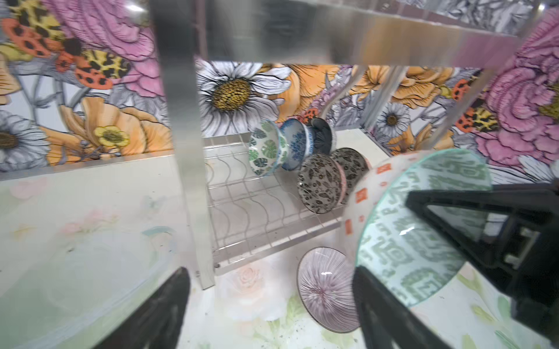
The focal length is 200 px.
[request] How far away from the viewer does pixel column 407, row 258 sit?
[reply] I'd estimate 18.0cm.
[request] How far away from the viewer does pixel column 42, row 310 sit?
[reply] I'd estimate 26.9cm.
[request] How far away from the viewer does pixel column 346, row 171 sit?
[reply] I'd estimate 47.1cm.
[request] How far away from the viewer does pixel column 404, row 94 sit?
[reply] I'd estimate 67.7cm.
